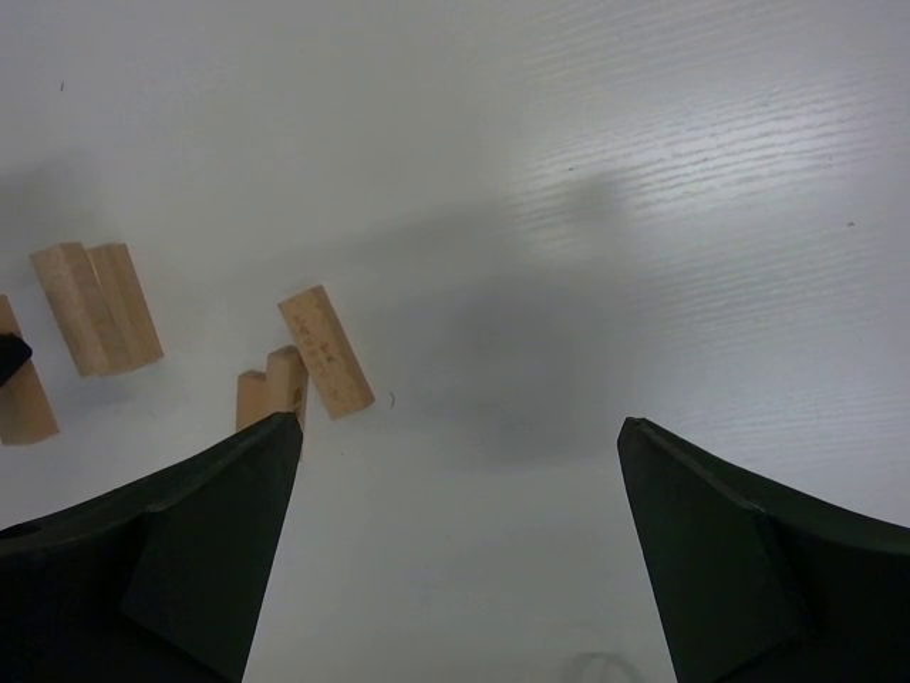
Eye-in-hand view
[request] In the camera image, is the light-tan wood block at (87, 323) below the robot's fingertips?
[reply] No.
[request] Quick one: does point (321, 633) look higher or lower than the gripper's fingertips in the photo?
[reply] Point (321, 633) is lower in the photo.
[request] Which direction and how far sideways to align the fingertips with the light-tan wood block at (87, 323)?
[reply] Approximately 0.211 m to the left.
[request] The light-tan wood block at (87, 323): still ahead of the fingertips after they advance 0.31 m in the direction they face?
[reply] No
